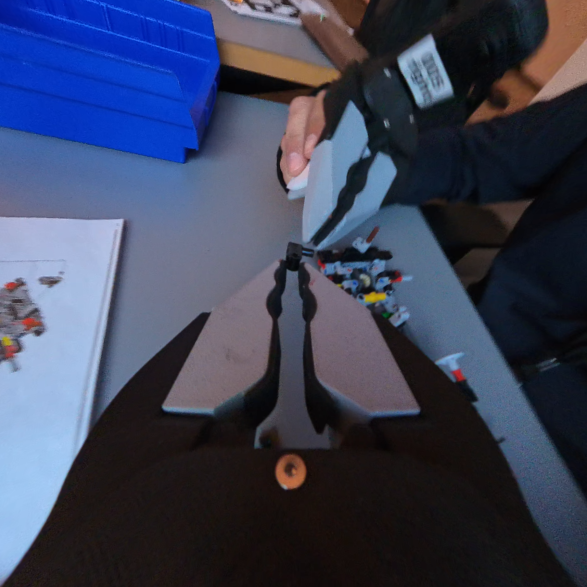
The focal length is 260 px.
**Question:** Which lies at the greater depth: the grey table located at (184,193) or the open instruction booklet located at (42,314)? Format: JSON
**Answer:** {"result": "grey table"}

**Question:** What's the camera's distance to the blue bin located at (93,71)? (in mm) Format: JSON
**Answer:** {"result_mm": 238}

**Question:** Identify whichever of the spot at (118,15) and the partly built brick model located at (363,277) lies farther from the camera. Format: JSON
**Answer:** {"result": "spot at (118,15)"}

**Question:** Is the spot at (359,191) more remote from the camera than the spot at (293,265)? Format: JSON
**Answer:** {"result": true}

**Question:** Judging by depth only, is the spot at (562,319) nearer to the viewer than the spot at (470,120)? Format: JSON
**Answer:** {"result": true}

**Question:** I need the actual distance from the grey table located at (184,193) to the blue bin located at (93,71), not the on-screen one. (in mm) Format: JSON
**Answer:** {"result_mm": 124}

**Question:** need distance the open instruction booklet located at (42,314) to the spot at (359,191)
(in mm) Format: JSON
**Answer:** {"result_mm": 250}

